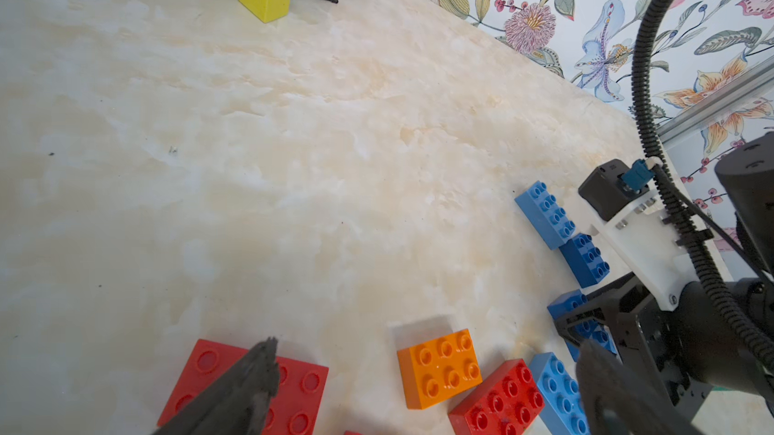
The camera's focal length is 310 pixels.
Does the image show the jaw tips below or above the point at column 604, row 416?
The jaw tips appear above the point at column 604, row 416 in the image.
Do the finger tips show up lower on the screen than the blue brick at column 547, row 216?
Yes.
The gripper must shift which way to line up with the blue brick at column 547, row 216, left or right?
Looks like right.
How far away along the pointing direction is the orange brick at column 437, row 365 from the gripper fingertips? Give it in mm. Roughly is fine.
60 millimeters or so.
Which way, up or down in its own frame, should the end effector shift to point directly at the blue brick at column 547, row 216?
Move the gripper down.
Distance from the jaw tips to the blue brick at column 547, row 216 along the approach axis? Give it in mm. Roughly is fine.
208 millimeters along the approach axis.
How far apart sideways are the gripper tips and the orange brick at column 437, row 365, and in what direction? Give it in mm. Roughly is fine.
5 millimeters right or so.
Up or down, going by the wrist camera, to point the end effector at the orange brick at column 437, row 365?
That's a move down.
